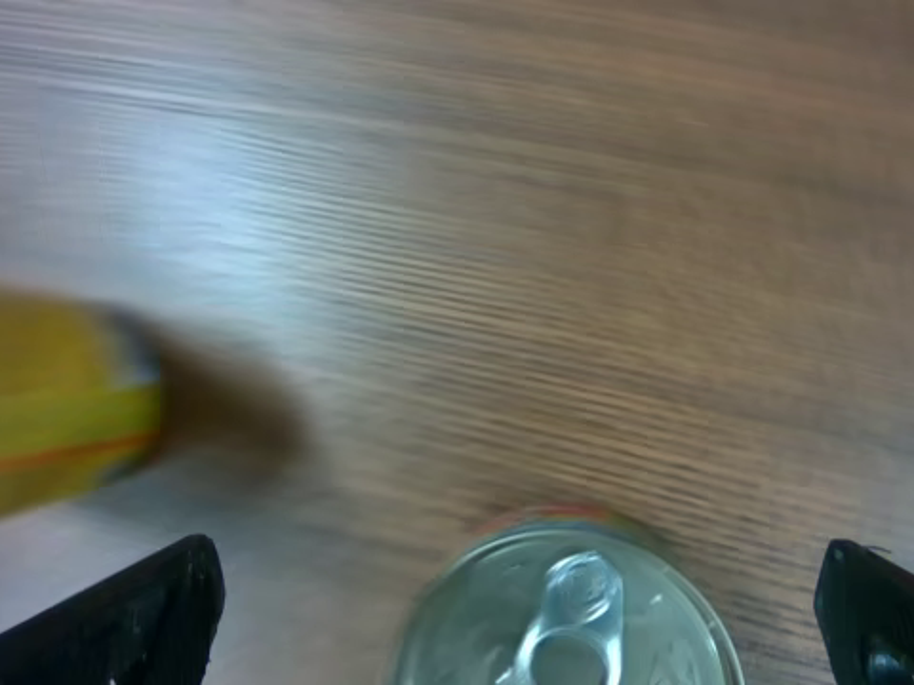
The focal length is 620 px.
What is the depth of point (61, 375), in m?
0.140
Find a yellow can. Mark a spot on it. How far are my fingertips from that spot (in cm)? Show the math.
Where the fingertips would meet: pixel (518, 567), depth ~ 9.5 cm
Yellow can: pixel (37, 368), depth ~ 13.6 cm
Forward = object depth - fingertip depth = 13.6 - 9.5 = 4.1 cm
Right of the fingertips ~ -10.7 cm
Down from the fingertips ~ -2.9 cm
Straight-line distance = sqrt(forward**2 + right**2 + down**2) = sqrt(4.1**2 + (-10.7)**2 + (-2.9)**2) = 11.8 cm
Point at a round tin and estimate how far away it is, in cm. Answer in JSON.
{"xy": [560, 607], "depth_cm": 12.8}
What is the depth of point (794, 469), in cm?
15.9
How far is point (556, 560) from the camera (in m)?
0.131
